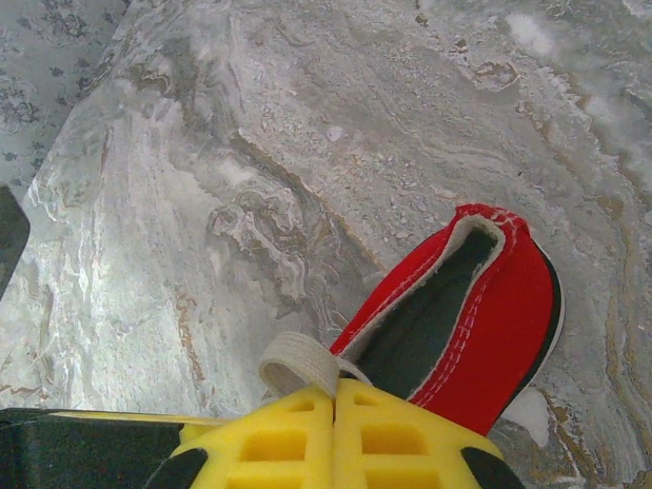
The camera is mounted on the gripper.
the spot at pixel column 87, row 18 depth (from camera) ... 19.1 in.
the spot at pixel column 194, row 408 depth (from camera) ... 10.0 in.
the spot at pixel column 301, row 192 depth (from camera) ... 10.0 in.
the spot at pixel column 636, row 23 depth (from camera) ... 7.1 in.
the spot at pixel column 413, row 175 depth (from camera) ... 8.6 in.
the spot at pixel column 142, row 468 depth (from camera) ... 3.8 in.
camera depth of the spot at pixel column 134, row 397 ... 11.3 in.
